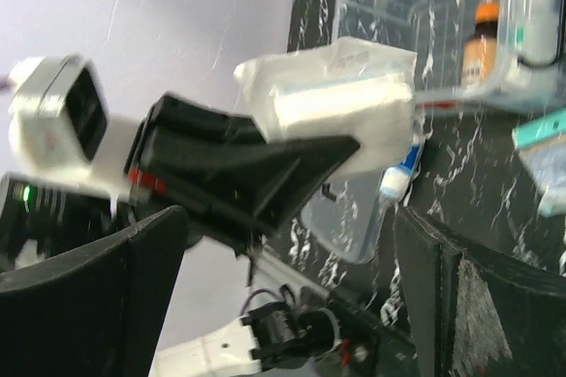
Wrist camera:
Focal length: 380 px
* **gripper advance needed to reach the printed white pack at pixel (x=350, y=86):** 8.0 cm.
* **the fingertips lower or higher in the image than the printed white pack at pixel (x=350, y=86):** Lower.
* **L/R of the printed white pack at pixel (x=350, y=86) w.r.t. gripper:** Right.
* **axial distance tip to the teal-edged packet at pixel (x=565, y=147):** 14.0 cm.
